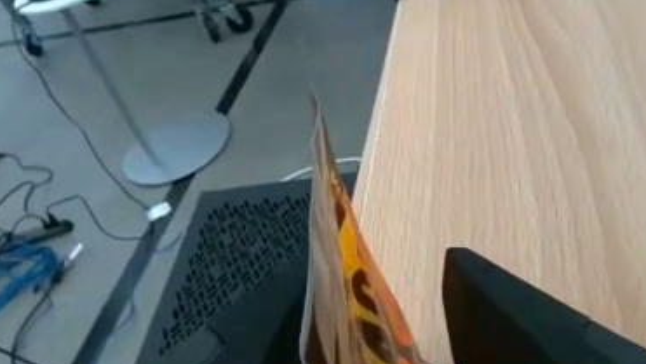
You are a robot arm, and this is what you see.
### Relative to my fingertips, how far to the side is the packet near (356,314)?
0.6 cm left

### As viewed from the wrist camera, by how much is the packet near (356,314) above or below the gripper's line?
0.5 cm down

